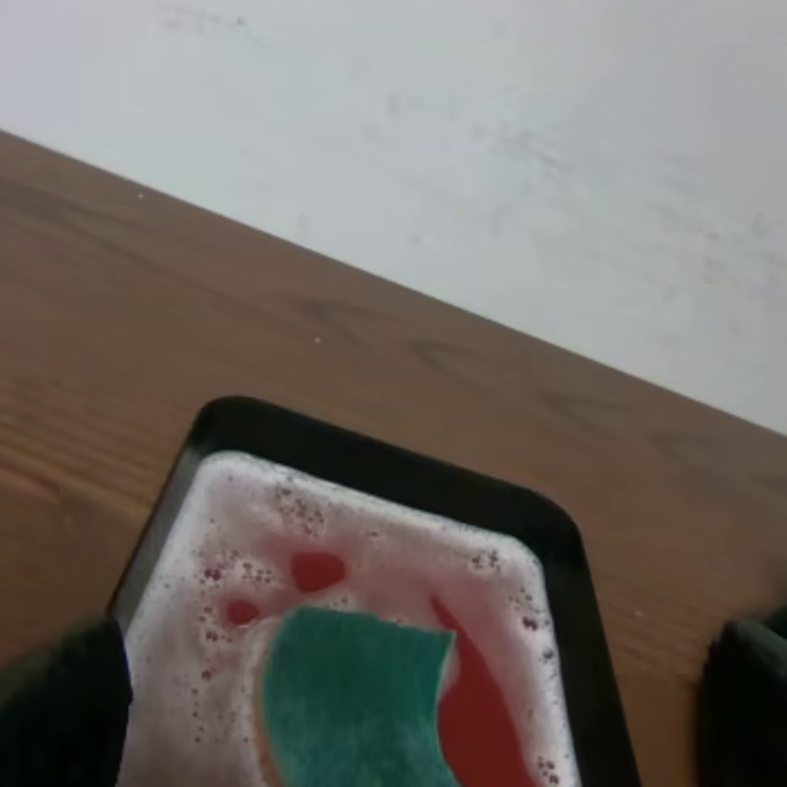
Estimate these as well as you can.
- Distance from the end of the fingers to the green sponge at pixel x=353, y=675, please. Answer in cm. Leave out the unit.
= 16.2
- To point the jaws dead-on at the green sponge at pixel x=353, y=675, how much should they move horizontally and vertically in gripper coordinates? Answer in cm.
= left: 2.2 and down: 11.9
